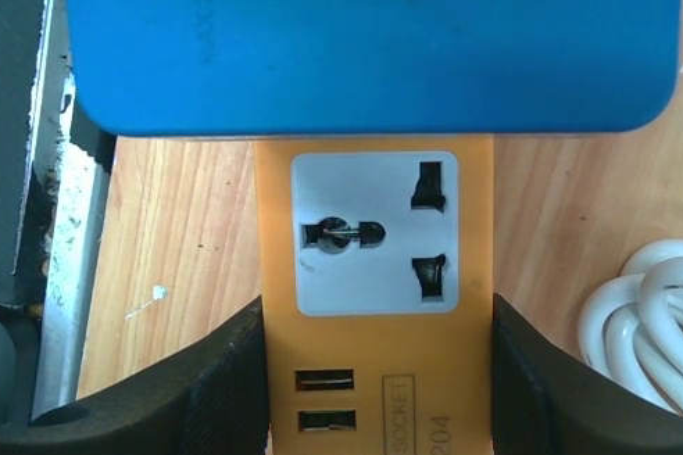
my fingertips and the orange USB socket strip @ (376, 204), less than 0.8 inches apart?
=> no
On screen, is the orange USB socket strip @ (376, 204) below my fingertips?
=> no
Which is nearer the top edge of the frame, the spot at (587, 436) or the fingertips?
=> the fingertips
